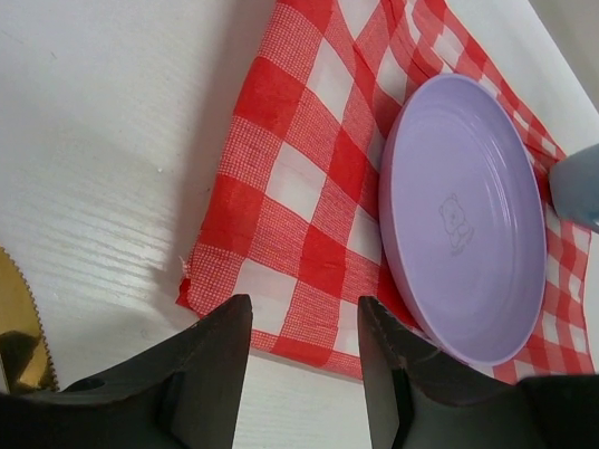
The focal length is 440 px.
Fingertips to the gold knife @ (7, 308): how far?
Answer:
10.2 cm
